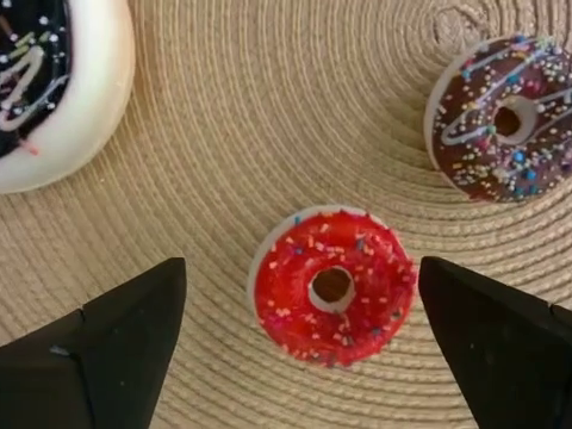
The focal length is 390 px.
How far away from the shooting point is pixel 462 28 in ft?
0.41

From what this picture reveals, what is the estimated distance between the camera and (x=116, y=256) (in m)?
0.13

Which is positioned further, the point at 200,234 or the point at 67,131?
the point at 200,234

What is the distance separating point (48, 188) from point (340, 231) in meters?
0.10

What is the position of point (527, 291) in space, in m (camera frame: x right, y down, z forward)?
(0.084, 0.027, 0.137)

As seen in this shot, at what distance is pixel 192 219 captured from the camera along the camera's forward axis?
129mm

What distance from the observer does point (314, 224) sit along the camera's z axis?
0.12 metres

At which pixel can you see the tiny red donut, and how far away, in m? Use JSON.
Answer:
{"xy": [334, 286], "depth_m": 0.129}

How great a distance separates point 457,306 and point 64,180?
0.12 m

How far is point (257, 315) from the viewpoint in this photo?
0.387ft

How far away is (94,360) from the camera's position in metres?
0.06

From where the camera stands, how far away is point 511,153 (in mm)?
112

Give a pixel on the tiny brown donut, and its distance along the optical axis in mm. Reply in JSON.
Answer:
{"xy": [513, 117], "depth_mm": 120}

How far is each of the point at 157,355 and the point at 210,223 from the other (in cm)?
5.3

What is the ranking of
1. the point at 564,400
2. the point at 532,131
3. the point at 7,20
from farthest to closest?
1. the point at 532,131
2. the point at 7,20
3. the point at 564,400

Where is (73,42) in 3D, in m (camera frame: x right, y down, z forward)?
(-0.052, -0.042, 0.092)

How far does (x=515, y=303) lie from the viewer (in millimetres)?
77

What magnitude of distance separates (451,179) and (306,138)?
1.82 inches

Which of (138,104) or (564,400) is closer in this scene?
(564,400)
